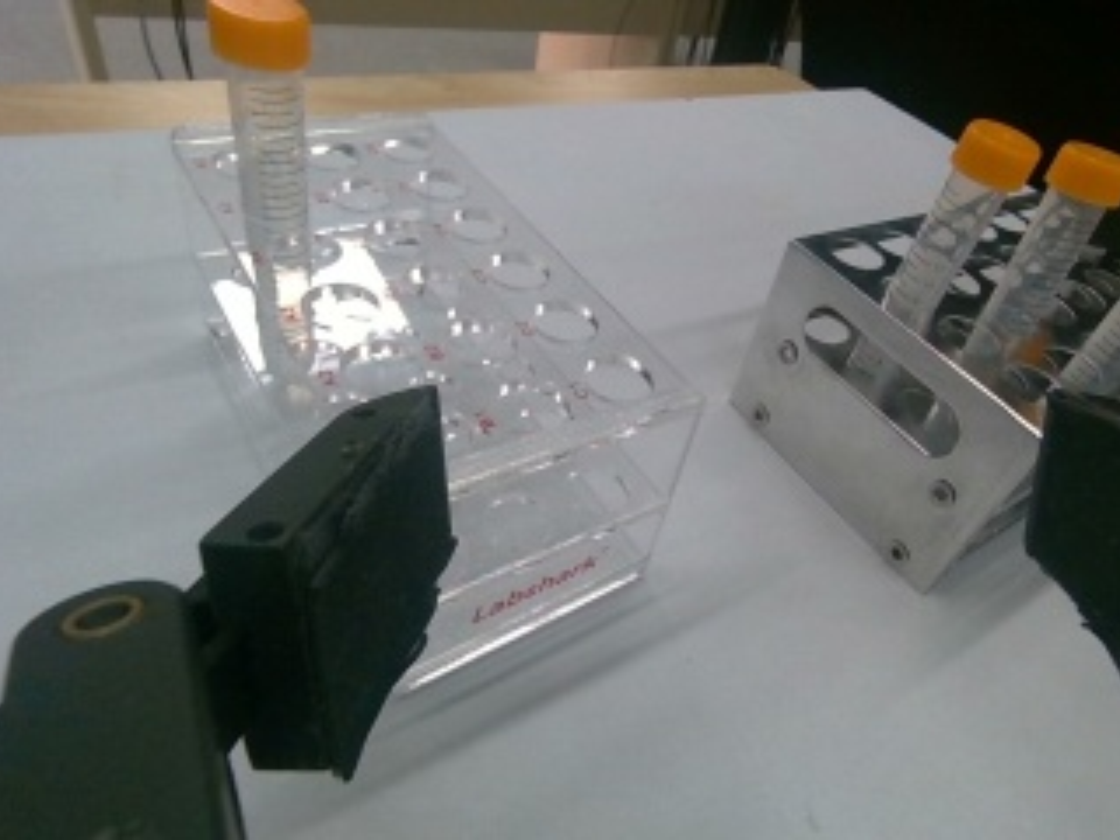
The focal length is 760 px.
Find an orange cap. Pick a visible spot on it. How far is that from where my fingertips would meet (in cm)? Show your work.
Where the fingertips would meet: pixel (729, 433), depth ~ 11.2 cm
Orange cap: pixel (1090, 173), depth ~ 20.5 cm
Ahead = object depth - fingertip depth = 20.5 - 11.2 = 9.3 cm
Right of the fingertips ~ 10.6 cm
Down from the fingertips ~ -6.9 cm
Straight-line distance = sqrt(ahead**2 + right**2 + down**2) = sqrt(9.3**2 + 10.6**2 + (-6.9)**2) = 15.7 cm
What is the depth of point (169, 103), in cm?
40.9
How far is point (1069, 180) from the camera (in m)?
0.208
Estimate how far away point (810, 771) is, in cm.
19.5
